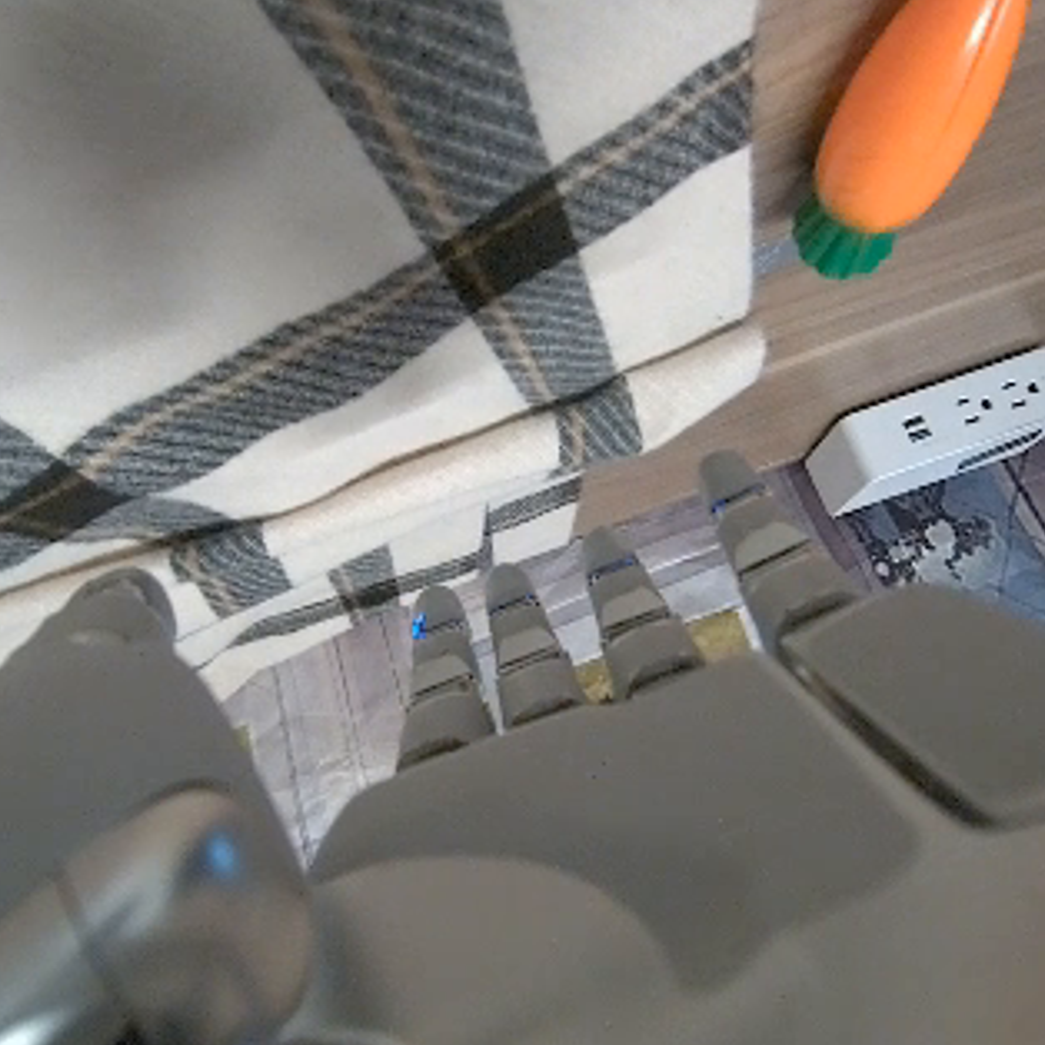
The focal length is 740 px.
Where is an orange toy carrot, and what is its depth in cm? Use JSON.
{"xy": [933, 94], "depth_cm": 17.7}
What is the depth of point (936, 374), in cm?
46.2
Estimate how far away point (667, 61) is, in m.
0.175
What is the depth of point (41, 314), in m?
0.185
